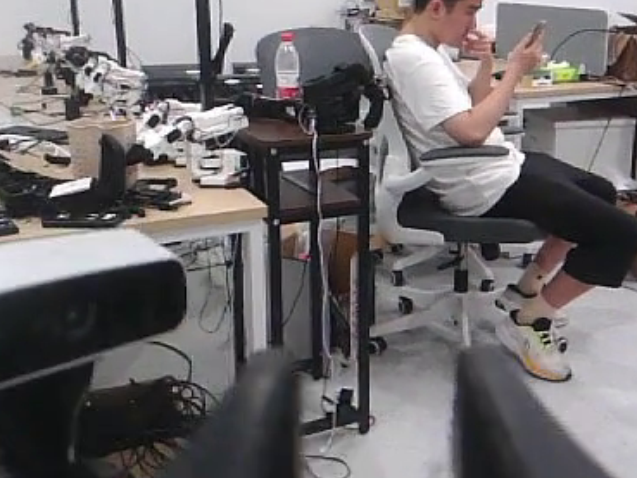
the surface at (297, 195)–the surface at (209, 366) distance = 72cm
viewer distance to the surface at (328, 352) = 255cm
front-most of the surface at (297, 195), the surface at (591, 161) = The surface at (297, 195)
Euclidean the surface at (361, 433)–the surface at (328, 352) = 34cm
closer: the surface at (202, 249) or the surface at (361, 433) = The surface at (361, 433)
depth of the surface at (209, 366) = 259cm
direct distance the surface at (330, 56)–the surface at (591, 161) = 156cm
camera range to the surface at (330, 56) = 240cm
